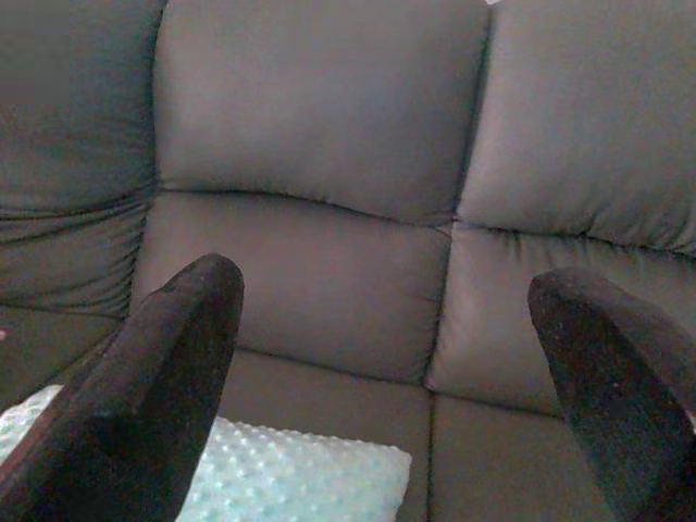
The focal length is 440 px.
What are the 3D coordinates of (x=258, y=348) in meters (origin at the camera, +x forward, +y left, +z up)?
(0.697, 0.144, -0.148)

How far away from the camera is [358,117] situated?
2.073 ft

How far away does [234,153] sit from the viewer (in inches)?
26.95

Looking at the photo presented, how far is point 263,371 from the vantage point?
0.66m

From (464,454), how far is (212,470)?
33.8 cm

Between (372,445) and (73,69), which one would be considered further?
(73,69)

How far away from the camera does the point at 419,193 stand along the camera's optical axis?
670 mm

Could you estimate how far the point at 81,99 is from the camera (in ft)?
2.23

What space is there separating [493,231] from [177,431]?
667 millimetres

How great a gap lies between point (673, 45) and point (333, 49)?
444 millimetres

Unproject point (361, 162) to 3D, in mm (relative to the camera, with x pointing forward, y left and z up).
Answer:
(655, -19, 140)

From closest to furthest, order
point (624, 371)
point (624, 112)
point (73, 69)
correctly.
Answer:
point (624, 371)
point (624, 112)
point (73, 69)

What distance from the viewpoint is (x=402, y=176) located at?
66.0cm

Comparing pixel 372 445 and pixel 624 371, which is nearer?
pixel 624 371

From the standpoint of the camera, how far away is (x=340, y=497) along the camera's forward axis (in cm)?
38.7

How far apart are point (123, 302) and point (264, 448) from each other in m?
0.47

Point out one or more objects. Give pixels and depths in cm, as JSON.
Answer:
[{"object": "pillow", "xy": [295, 480], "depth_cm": 39.2}]

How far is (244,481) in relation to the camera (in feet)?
1.27
